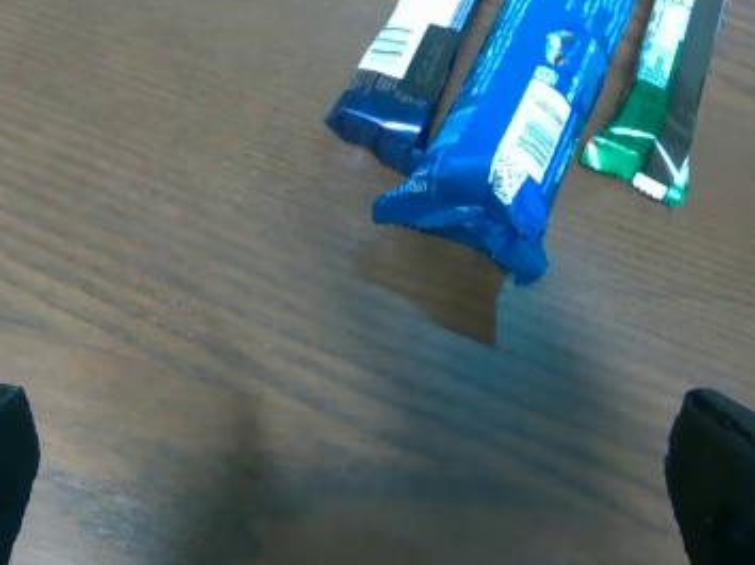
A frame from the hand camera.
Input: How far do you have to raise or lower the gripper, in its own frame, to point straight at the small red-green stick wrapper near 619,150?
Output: down by 2.9 cm
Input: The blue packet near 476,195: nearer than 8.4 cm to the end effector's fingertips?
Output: no
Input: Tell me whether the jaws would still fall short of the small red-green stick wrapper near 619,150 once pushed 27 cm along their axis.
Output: no
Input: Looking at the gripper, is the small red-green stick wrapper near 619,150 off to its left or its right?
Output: right
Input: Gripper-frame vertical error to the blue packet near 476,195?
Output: down by 2.2 cm
